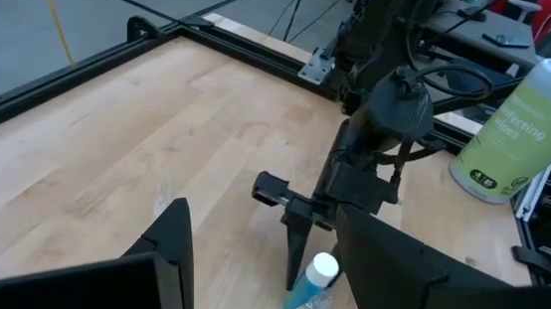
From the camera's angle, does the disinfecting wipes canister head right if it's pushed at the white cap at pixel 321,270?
No
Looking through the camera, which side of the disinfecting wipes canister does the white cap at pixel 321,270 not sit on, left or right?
Right
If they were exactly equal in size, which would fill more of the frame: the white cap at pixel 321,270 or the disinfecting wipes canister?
The white cap
